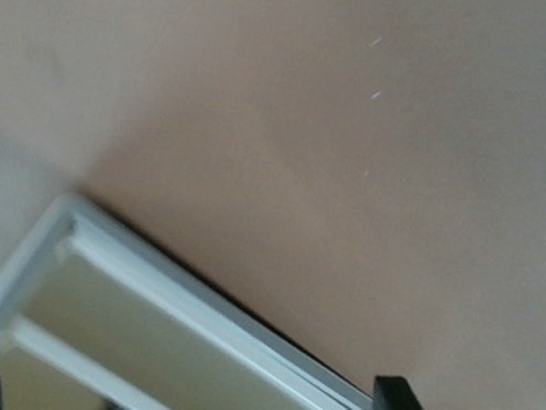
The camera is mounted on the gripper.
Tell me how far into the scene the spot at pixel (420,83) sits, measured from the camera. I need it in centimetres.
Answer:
24.1 cm
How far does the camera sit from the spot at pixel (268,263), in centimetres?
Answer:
38.3 cm
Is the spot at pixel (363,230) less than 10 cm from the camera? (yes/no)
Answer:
No
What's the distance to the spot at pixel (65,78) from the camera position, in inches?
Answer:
12.6 in
